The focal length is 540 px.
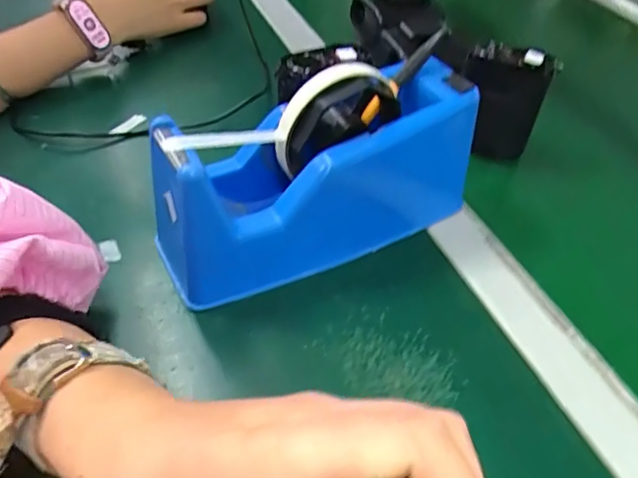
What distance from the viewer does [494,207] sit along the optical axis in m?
1.03

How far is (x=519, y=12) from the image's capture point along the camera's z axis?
1077mm

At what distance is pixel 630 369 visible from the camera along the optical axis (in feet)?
3.62

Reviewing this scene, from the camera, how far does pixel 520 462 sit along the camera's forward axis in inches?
10.40

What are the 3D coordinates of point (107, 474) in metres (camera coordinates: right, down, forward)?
(-0.066, 0.074, 0.170)

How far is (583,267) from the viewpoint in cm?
109.0

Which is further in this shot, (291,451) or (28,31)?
(28,31)

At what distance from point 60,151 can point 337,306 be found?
0.26 metres

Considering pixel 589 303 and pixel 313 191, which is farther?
pixel 589 303

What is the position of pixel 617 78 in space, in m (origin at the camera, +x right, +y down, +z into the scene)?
(0.503, -0.269, 0.913)

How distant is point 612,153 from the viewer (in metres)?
1.01

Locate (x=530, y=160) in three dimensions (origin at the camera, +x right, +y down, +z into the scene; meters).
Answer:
(0.395, -0.148, 1.014)

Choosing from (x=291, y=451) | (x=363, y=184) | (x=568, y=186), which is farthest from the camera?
(x=568, y=186)

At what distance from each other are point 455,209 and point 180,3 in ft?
1.20

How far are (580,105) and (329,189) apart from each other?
812 millimetres

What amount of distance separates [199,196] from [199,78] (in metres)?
0.38

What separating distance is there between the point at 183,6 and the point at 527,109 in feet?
1.18

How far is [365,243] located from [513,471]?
15.5 cm

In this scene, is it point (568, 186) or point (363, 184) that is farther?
point (568, 186)

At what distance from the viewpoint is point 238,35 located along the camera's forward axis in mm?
598

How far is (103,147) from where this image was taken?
0.43 meters

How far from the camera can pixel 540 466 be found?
10.38 inches

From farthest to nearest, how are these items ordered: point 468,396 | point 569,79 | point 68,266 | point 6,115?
point 569,79 → point 6,115 → point 468,396 → point 68,266
